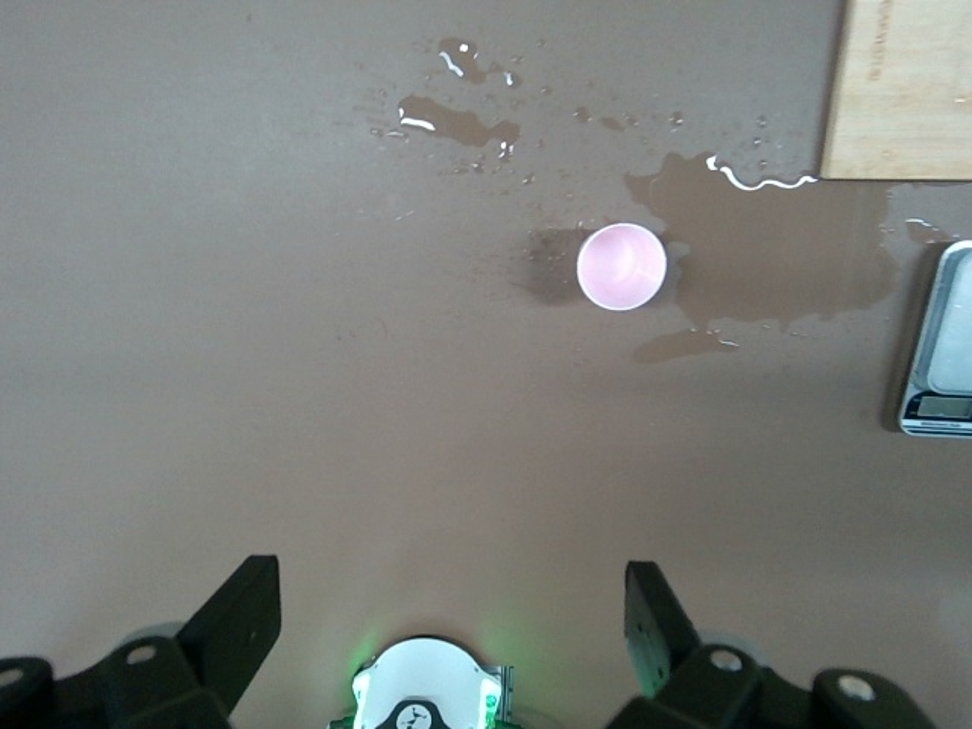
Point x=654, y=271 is 7.3 cm above the table.
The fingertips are 47.0 cm off the table.
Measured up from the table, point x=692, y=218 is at 0.0 cm.
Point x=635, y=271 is 4.9 cm above the table.
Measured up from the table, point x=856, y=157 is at 1.6 cm.
